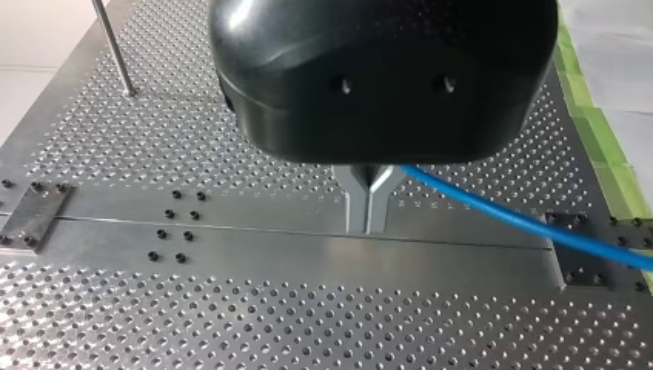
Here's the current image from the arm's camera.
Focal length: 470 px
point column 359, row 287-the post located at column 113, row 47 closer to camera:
point column 359, row 287
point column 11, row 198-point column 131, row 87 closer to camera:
point column 11, row 198
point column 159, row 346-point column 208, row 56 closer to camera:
point column 159, row 346
